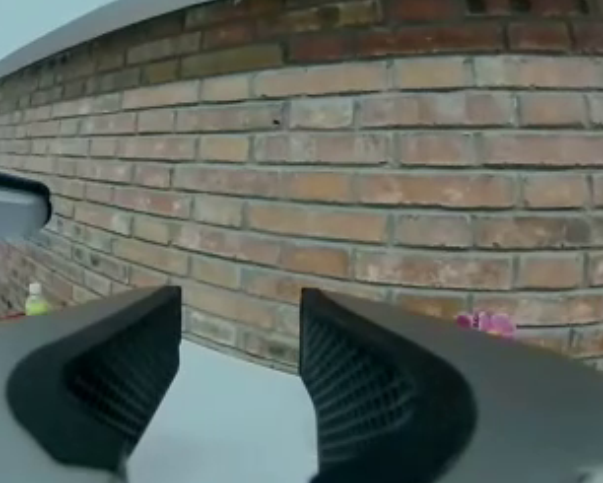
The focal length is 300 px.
Input: Please tell me the depth of the spot at (475, 349) as seen from the camera.
[A] 0.035 m [B] 0.068 m [C] 0.132 m [D] 0.018 m
Output: B
Input: What's the distance from my viewpoint to the spot at (414, 68)?
[A] 0.098 m [B] 0.398 m [C] 0.198 m
Output: B
Input: Which one is more in the foreground, the spot at (229, 75) or the spot at (458, 4)?
[A] the spot at (458, 4) [B] the spot at (229, 75)
Output: A
Input: When you look at this photo, can you tell me which of the two, the spot at (164, 219) or the spot at (373, 288), is positioned farther away from the camera that took it?
[A] the spot at (164, 219) [B] the spot at (373, 288)
Output: A
Input: What is the direct line distance between the spot at (414, 68) and the spot at (164, 219)?
[A] 0.542 m [B] 1.098 m
Output: A
